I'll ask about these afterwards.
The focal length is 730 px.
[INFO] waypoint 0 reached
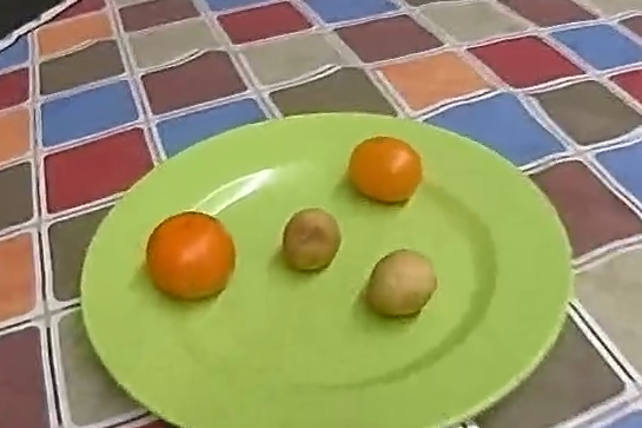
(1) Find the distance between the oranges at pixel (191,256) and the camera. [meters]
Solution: Close to 0.306 meters.
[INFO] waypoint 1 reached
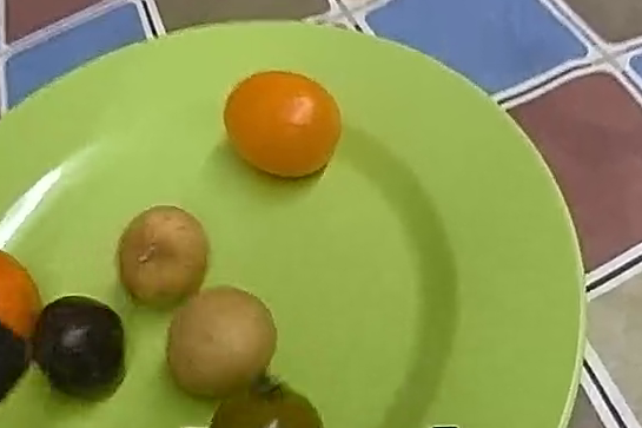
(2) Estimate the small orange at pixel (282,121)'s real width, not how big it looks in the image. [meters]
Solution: My estimate is 0.036 meters.
